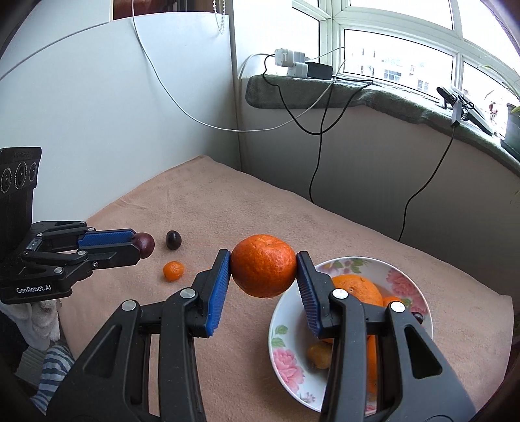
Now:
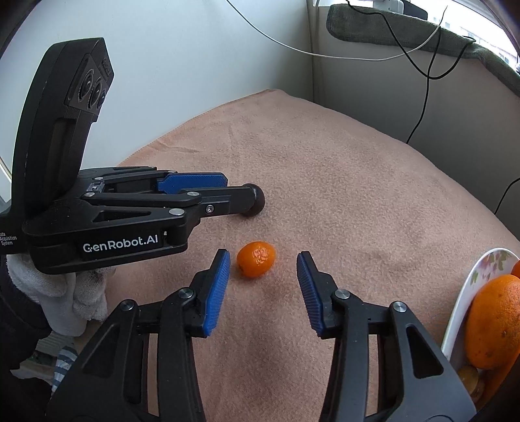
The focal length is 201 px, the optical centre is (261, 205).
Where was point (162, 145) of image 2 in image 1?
[123, 202]
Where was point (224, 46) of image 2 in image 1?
[165, 126]
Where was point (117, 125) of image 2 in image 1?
[92, 186]
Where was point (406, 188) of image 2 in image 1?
[276, 226]
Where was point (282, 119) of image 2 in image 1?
[202, 184]
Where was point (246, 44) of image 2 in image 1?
[181, 122]
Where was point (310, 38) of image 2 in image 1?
[235, 107]
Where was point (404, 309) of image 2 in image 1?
on the gripper
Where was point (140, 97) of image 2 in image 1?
[108, 167]
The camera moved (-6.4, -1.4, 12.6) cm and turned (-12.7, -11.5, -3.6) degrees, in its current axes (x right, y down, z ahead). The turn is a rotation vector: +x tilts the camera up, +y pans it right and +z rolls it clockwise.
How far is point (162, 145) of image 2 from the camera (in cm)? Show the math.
Match in image 1: (123, 202)
Lens distortion: too large to triangulate
Estimated depth ≈ 26.9 cm
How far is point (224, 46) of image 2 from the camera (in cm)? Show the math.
Match in image 1: (165, 126)
Lens distortion: too large to triangulate
Estimated depth ≈ 24.3 cm
